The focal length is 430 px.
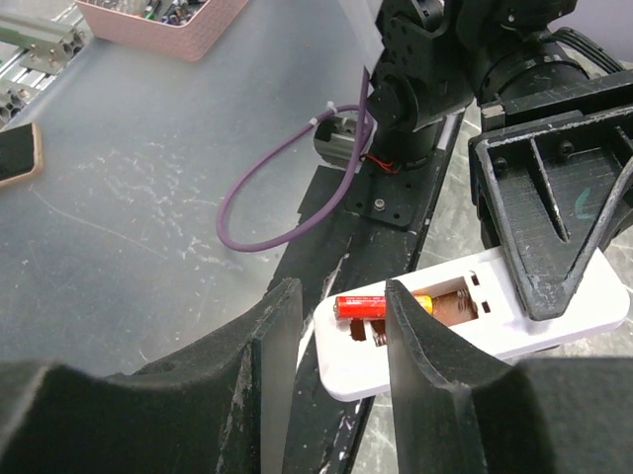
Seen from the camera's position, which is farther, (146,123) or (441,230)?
(146,123)

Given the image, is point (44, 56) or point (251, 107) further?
point (44, 56)

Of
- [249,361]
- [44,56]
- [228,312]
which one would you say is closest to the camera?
[249,361]

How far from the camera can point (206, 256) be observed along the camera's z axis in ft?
1.43

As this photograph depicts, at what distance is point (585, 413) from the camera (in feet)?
0.10

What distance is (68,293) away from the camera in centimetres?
42.9

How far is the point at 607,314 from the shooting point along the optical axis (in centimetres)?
15.8

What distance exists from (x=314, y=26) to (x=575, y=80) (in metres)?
0.46

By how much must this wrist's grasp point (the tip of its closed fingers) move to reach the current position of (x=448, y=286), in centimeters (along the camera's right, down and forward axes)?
(5.0, 0.4, 3.8)

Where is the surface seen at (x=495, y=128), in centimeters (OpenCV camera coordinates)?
(8.3, -5.0, 19.2)

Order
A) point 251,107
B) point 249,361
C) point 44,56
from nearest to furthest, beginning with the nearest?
point 249,361
point 251,107
point 44,56

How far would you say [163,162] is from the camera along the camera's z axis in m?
0.50

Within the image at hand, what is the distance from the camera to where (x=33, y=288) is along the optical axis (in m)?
0.44

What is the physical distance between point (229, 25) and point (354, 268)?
16.19 inches

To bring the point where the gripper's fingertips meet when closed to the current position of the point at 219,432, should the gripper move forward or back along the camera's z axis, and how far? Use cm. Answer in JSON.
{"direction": "back", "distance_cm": 8.4}

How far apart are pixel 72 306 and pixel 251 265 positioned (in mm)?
169

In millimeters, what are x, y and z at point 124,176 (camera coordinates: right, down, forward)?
(-210, -67, 493)

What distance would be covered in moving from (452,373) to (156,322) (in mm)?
379

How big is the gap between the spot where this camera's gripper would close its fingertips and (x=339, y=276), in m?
0.26

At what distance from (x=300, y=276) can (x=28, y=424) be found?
14.91 inches

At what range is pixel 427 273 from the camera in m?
0.19

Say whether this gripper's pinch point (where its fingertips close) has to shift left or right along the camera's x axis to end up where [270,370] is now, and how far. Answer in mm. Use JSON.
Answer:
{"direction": "left", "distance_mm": 19}

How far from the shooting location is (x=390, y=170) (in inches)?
17.83

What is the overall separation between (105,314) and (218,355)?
1.236ft

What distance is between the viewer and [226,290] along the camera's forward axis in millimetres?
414

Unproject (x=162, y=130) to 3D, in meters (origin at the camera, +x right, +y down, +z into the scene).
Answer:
(-0.179, -0.125, 0.522)

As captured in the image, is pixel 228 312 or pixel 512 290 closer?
pixel 512 290
